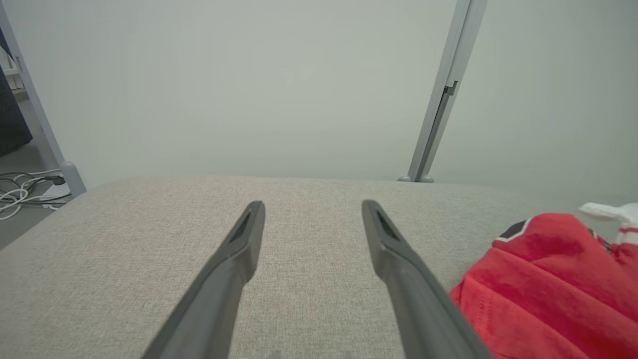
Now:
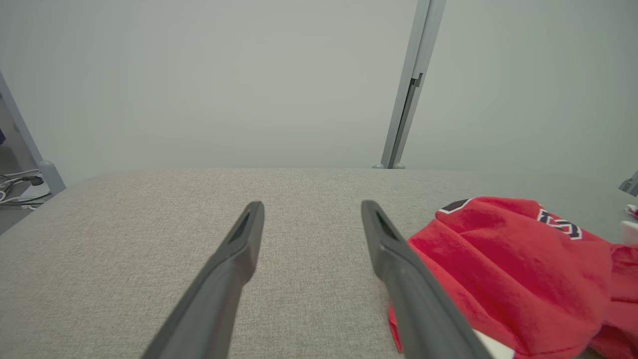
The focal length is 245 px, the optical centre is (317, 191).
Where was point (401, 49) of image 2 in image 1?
[436, 56]
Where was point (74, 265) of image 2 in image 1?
[84, 284]
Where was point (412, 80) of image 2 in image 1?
[446, 88]
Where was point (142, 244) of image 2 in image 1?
[160, 262]
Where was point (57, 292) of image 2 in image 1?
[63, 317]
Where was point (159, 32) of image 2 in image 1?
[186, 35]
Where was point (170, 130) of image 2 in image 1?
[192, 135]
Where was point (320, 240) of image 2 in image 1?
[360, 266]
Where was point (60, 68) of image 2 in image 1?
[86, 69]
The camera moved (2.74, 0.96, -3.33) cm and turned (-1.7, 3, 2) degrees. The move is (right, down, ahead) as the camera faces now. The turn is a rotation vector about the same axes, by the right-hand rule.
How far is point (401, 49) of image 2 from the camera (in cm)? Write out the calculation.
Match in image 1: (436, 56)
Lens distortion: small
Corrected for the turn = (436, 56) rotated by (1.7, -3, -2) degrees = (418, 46)
Parallax in x = 418 − 401 = 17 px
Pixels from centre = 418 − 317 = 101 px
Depth = (focal length × move right − pixels from centre × move ahead) ÷ parallax = (245 × 2.74 − 101 × (-3.33)) ÷ 17 = (671.3 − (-336.33)) ÷ 17 = 1007.63 ÷ 17 = 59.3 cm
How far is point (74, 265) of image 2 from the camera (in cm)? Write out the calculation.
Match in image 1: (84, 284)
Lens distortion: too large to triangulate
Depth by eye ≈ 22.5 cm
